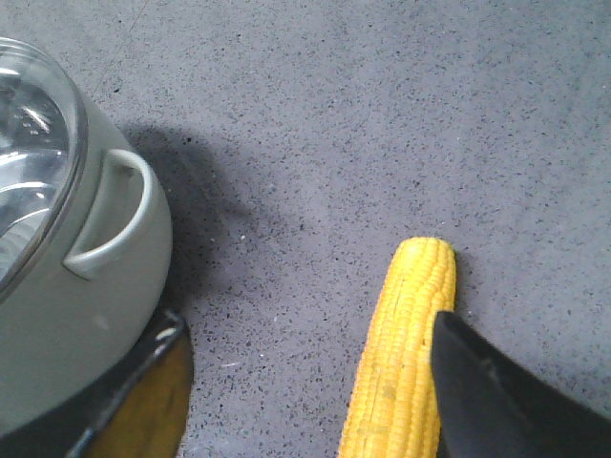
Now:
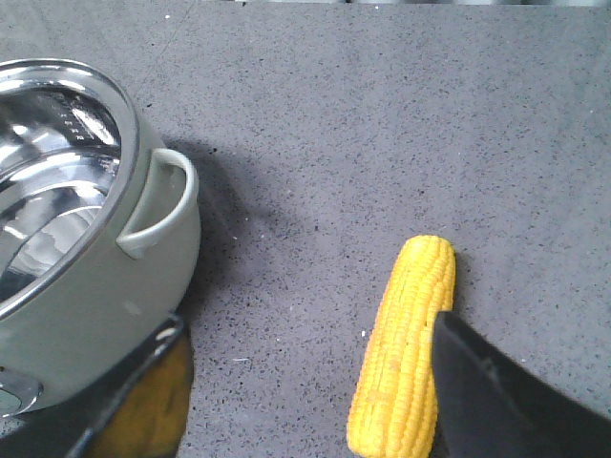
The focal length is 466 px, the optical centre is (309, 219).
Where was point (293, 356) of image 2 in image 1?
[278, 374]
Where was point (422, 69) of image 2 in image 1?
[416, 42]
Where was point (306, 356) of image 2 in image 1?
[293, 373]
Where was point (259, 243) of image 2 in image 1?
[239, 245]
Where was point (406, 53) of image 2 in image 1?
[398, 25]
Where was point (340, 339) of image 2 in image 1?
[329, 353]
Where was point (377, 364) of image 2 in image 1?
[370, 389]
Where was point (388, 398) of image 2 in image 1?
[381, 431]
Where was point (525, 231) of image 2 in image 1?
[532, 226]
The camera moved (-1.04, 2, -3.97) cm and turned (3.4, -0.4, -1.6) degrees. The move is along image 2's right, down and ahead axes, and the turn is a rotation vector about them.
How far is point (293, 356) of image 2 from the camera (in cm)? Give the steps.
In image 1: (278, 374)
Lens distortion: small
With the camera's turn undone = (278, 374) rotated by (-3.4, 0.4, 1.6) degrees = (276, 404)
Shift in y = 404 - 356 = 48 px
Pixels from centre = 404 - 219 = 185 px
Depth = (focal length · move down - pixels from centre · move ahead) / shift = (466 · 2 - 185 · (-3.97)) / 48 = (932 - (-734.45)) / 48 = 1666.45 / 48 = 34.7 cm
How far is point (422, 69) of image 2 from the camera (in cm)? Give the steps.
In image 1: (416, 42)
Lens distortion: small
With the camera's turn undone = (416, 42) rotated by (-3.4, 0.4, 1.6) degrees = (422, 76)
Shift in y = 76 - 69 = 7 px, too small to triangulate
Depth ≈ 50.1 cm
